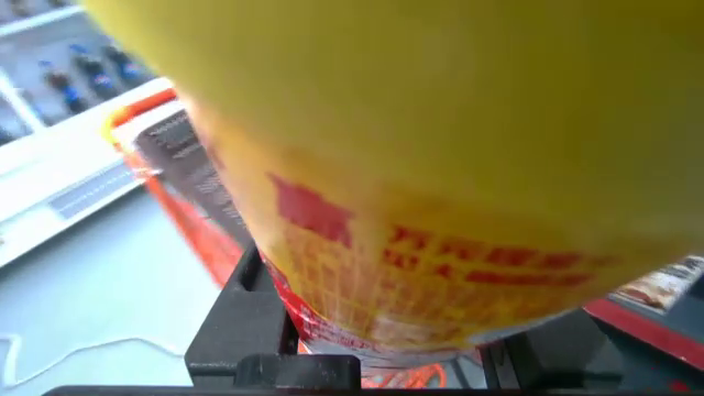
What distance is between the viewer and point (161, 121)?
60.7cm

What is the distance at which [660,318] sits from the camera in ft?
2.19

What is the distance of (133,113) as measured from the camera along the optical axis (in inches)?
23.93

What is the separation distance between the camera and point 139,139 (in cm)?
59.5

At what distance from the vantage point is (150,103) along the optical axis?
1.991ft

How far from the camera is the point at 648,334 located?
68.9 centimetres

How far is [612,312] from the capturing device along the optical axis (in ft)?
2.35

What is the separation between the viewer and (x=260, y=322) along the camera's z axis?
0.252 ft

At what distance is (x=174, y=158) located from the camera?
23.44 inches
